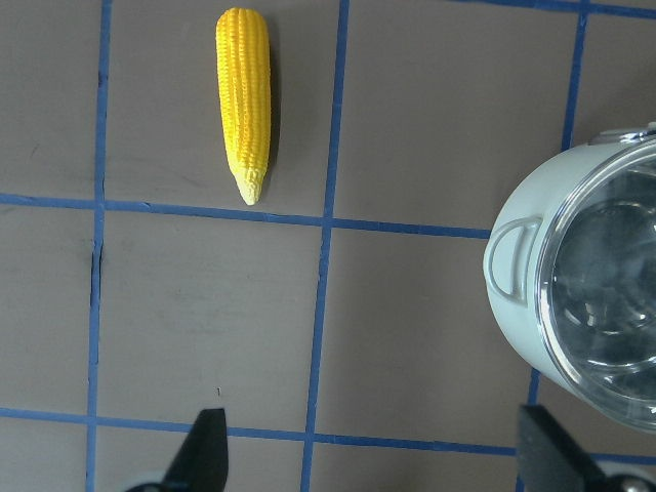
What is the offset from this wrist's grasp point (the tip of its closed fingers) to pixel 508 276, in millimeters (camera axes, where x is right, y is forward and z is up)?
(140, 248, 32)

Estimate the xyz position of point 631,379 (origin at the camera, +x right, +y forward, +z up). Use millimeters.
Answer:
(270, 425, -121)

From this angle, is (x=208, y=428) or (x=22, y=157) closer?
(x=208, y=428)

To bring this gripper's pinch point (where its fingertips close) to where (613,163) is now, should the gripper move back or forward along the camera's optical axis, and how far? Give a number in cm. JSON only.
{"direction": "forward", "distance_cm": 20.1}

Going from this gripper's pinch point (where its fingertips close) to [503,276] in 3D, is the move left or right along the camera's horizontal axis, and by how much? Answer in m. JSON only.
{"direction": "right", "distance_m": 0.140}

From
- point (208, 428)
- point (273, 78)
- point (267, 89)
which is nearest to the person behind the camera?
point (208, 428)

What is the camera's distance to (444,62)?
482mm

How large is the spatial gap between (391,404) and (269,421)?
0.443ft

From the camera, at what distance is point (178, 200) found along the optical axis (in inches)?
19.55

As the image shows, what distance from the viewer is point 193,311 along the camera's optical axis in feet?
1.666

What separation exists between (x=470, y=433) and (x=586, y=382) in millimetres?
178

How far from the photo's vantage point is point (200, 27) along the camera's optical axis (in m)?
0.480

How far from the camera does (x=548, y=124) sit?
0.488 meters

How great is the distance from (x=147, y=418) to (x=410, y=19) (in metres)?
0.506

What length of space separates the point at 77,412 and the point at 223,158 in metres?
0.322

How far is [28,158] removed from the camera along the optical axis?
0.491 meters

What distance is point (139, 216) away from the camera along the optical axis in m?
0.498

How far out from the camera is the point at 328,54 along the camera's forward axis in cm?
48.2

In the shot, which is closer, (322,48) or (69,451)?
(322,48)

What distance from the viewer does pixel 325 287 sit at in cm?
50.6

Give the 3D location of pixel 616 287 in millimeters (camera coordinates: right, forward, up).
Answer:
(283, 471, -42)

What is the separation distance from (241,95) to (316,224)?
148 mm

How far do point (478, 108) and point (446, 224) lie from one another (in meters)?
0.124

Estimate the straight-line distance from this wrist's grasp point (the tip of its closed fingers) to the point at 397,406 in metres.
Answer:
0.381

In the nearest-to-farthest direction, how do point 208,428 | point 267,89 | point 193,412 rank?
point 208,428, point 267,89, point 193,412

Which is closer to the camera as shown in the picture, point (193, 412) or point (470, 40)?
point (470, 40)

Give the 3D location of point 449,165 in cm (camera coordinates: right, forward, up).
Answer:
(12.1, 49.3, 8.3)
